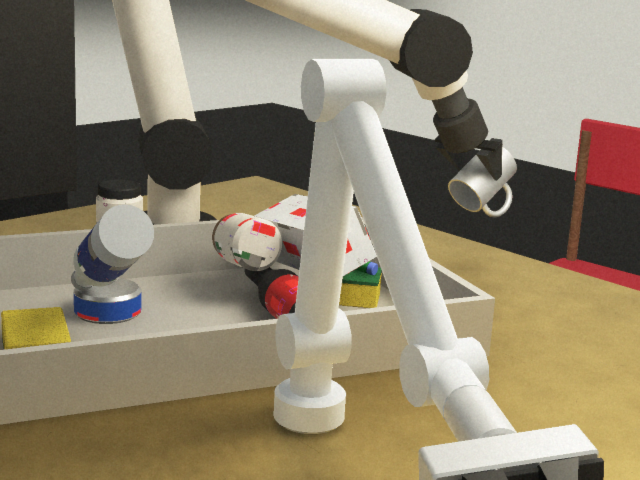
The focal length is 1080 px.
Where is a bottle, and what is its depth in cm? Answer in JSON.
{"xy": [112, 247], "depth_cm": 114.1}
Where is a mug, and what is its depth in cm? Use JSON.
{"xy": [482, 185], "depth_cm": 173.9}
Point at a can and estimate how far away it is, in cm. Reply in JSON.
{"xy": [109, 302], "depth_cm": 133.2}
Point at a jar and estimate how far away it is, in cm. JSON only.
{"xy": [247, 241], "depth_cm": 139.1}
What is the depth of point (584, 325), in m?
1.43
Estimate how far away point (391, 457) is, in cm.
105.8
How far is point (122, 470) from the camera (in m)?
1.01
